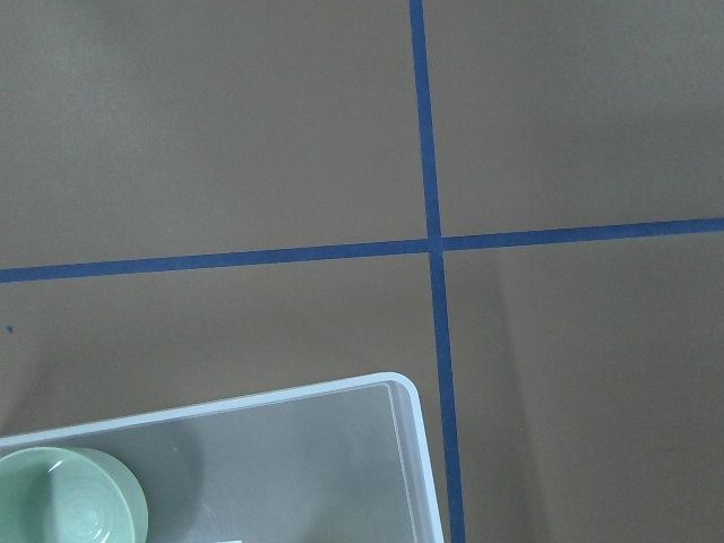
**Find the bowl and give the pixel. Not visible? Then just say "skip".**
[68, 508]

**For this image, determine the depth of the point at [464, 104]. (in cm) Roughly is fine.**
38

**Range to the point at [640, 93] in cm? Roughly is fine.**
38

